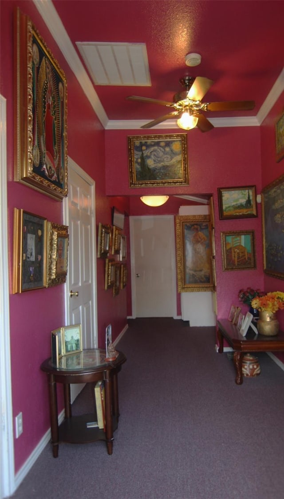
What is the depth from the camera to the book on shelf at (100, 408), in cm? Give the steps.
Edges: (98, 381), (101, 429)
Physical span across the line of sight ≈ 32.8 cm
Apparent span = √((101 − 98)² + (429 − 381)²) = 48 px
Focal length ≈ 350 px
Depth = focal length × physical span ÷ apparent span = 350 × 32.8 ÷ 48 = 239.2 cm
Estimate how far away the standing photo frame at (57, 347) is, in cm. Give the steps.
Edges: (56, 329), (57, 366)
Physical span across the line of sight ≈ 24.7 cm
Apparent span = √((57 − 56)² + (366 − 329)²) = 37 px
Depth = focal length × physical span ÷ apparent span = 350 × 24.7 ÷ 37 = 233.6 cm
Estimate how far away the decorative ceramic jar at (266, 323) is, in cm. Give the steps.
Edges: (267, 311), (267, 336)
Physical span across the line of sight ≈ 26.2 cm
Apparent span = 336 − 311 = 25 px
Depth = focal length × physical span ÷ apparent span = 350 × 26.2 ÷ 25 = 366.8 cm
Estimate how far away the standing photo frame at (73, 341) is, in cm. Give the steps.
Edges: (71, 325), (72, 353)
Physical span across the line of sight ≈ 20.8 cm
Apparent span = √((72 − 71)² + (353 − 325)²) = 28 px
Depth = focal length × physical span ÷ apparent span = 350 × 20.8 ÷ 28 = 260.0 cm
